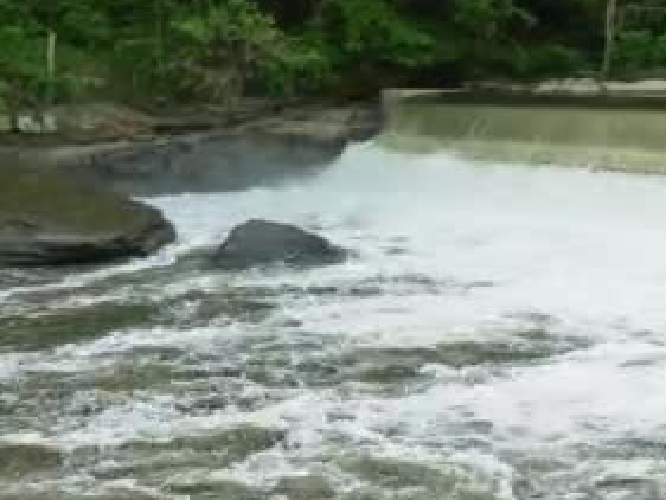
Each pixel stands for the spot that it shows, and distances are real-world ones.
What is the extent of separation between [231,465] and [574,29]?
49.6 ft

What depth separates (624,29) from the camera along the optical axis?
19309mm

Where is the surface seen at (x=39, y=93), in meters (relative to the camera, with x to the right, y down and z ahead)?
(-3.17, -1.70, 14.46)

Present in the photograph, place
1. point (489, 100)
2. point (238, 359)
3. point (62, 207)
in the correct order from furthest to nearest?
point (489, 100)
point (62, 207)
point (238, 359)

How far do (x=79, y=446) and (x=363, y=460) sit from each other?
1.32m

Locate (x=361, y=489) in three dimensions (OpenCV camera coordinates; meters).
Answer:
(0.12, 1.00, 5.37)

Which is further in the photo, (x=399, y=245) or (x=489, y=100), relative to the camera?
(x=489, y=100)

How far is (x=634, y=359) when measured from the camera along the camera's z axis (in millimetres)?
7288

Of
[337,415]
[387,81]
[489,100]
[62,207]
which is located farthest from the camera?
[387,81]

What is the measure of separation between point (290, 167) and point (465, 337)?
719cm

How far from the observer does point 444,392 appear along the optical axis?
22.2 ft

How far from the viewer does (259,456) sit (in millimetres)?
5867

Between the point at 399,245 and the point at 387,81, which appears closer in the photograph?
the point at 399,245

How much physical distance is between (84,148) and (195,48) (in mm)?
2625

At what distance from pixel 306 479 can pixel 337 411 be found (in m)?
1.00

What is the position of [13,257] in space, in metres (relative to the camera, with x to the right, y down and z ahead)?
(-2.51, 0.06, 10.51)

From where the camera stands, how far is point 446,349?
7.67 m

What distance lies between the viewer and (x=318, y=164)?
588 inches

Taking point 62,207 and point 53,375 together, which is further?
point 62,207

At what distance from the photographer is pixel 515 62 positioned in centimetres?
1841

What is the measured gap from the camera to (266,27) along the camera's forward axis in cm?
1588

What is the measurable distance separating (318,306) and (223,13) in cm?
758

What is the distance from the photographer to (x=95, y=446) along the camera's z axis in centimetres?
602
